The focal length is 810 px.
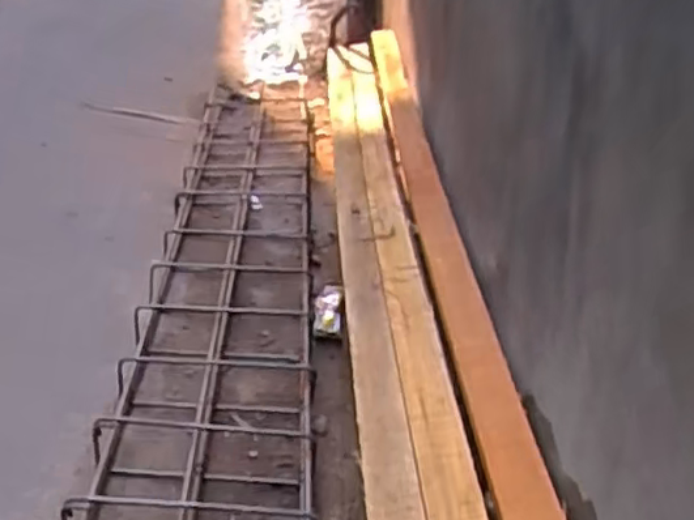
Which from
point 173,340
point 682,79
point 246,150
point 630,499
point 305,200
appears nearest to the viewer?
point 682,79

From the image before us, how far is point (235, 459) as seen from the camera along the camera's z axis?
3.189ft

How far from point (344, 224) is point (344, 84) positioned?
739 millimetres

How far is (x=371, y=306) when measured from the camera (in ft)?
3.52

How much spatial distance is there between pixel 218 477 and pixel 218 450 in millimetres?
44

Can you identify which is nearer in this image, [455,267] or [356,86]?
[455,267]

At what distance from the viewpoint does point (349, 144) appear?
148.6cm

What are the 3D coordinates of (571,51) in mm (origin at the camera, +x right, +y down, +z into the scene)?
(196, -182, 716)

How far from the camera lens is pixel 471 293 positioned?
104.0 cm

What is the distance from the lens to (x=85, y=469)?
92.8cm

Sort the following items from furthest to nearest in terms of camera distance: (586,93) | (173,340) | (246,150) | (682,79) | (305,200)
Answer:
(246,150) → (305,200) → (173,340) → (586,93) → (682,79)

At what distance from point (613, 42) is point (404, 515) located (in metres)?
0.44

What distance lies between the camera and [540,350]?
0.83m

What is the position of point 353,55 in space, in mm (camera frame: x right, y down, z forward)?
(17, -525, 2087)

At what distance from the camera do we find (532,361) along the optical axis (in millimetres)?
854

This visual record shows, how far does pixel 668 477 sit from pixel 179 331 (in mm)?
838

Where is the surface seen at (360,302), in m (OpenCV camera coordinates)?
(0.018, 0.057, 1.098)

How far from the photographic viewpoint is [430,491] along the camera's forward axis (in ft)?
2.50

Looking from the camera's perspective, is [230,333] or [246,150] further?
[246,150]

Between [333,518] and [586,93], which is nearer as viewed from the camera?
[586,93]

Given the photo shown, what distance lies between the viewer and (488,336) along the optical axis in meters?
0.97

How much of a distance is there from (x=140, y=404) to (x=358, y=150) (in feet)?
2.03

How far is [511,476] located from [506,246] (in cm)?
29.3
